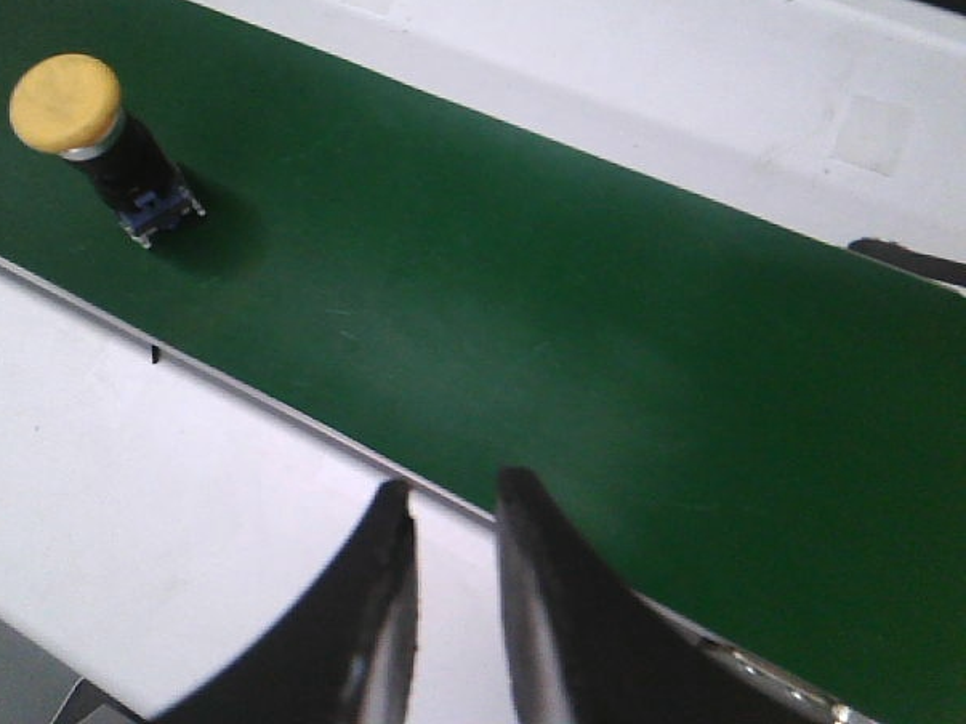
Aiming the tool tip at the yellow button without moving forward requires 0.133 m left and 0.047 m up.
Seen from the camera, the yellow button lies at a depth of 0.267 m.
